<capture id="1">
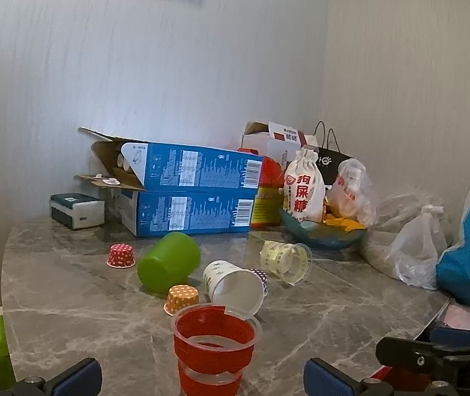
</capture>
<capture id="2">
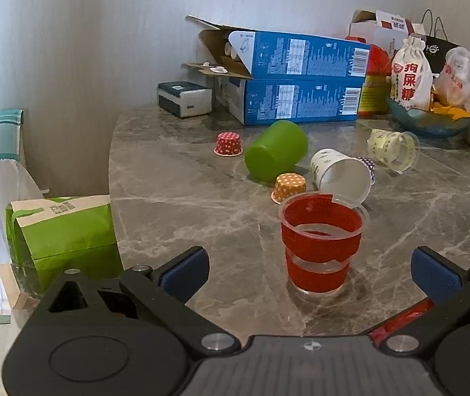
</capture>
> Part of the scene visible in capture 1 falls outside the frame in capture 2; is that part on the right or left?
right
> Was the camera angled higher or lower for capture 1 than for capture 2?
higher
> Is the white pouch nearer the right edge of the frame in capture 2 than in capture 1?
yes
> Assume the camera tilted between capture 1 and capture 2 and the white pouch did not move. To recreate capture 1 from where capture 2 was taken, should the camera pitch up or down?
up
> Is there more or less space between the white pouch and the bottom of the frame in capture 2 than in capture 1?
more
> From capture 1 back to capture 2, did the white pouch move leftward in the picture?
no
